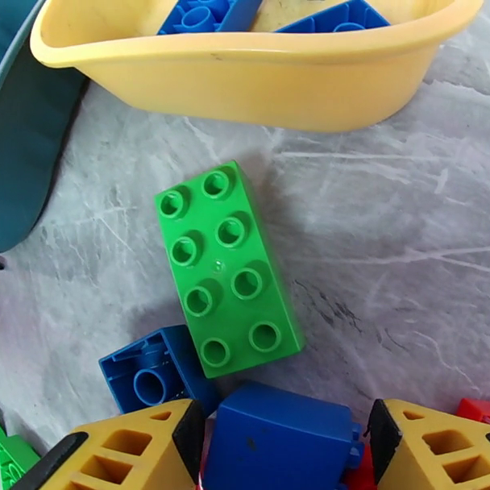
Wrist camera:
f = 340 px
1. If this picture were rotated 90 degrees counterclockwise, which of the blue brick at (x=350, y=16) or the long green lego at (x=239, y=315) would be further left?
The blue brick.
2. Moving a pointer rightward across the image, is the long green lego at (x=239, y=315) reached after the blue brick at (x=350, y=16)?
No.
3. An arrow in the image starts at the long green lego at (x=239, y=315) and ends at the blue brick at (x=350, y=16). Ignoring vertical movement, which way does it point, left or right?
Right.
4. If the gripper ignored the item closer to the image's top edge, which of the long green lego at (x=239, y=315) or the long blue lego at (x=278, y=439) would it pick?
The long blue lego.
